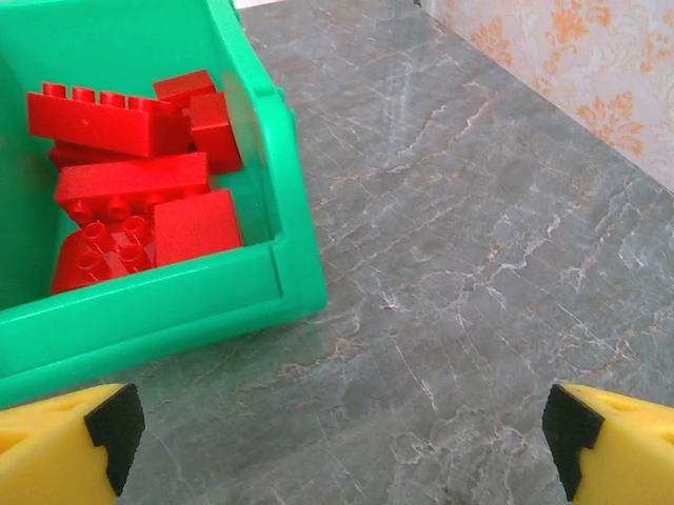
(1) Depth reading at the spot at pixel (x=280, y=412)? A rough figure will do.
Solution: 15cm.
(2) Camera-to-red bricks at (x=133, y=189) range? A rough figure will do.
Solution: 17cm.
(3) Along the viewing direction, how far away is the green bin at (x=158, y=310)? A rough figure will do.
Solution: 13cm.
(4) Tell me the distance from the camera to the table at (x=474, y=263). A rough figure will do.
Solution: 19cm.
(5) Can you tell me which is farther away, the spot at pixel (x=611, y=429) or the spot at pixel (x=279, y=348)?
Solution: The spot at pixel (x=279, y=348).
